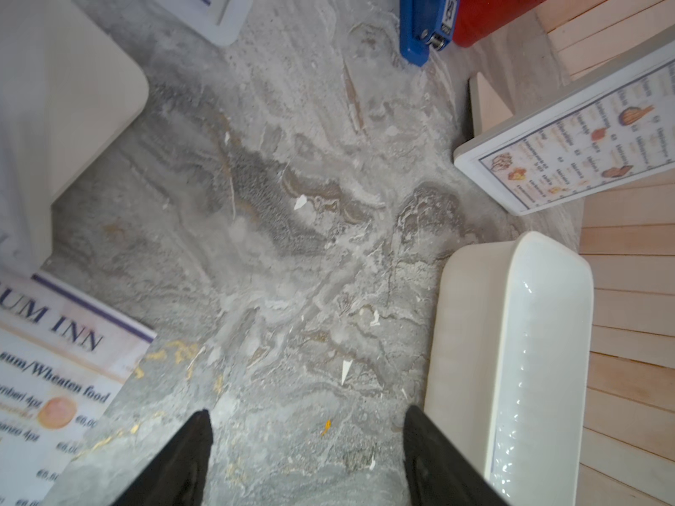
**Question:** What's the z-distance of the spot at (451, 263) from the camera? Roughly is fine. Don't use digits.
**Answer:** twelve inches

**Question:** I want to know how far the blue stapler at (419, 26) is from the camera. Roughly is fine. Don't use digits.
**Answer:** ten inches

**Question:** Depth of the spot at (290, 305) from the viewer? Roughly is fine. Don't use digits.
**Answer:** eight inches

**Question:** Out of the spot at (355, 17) and the spot at (226, 181), which one is the farther away?
**Answer:** the spot at (355, 17)

